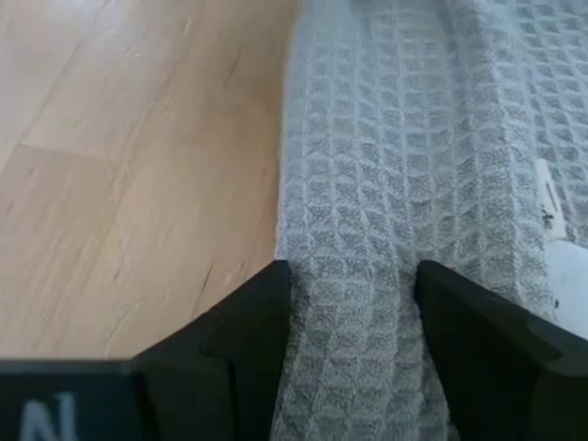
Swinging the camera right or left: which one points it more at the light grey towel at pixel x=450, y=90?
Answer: Right.
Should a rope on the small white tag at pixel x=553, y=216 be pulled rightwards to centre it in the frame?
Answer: No.
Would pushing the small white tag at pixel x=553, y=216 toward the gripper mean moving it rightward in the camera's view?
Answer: No.
